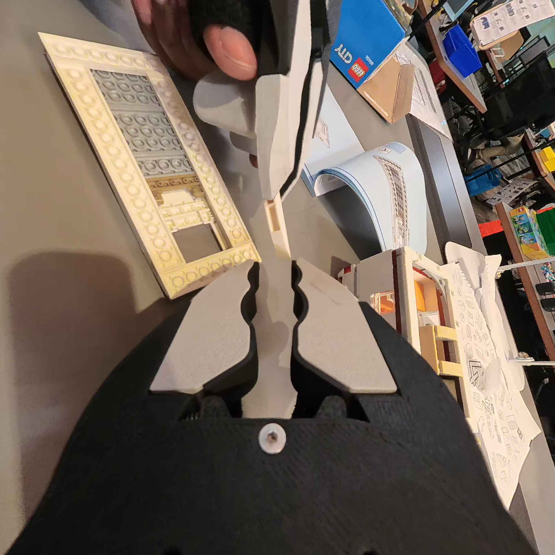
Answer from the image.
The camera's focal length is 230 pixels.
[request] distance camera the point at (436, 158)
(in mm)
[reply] Approximately 444 mm.
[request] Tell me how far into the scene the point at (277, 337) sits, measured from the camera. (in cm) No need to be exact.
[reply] It's 17 cm away.
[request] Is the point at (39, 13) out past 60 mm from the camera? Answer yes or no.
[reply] Yes
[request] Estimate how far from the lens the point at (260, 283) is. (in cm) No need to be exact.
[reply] Around 17 cm.
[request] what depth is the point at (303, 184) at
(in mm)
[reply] Looks like 229 mm.
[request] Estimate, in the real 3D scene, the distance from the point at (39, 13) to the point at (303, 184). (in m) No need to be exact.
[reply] It comes to 0.20 m.
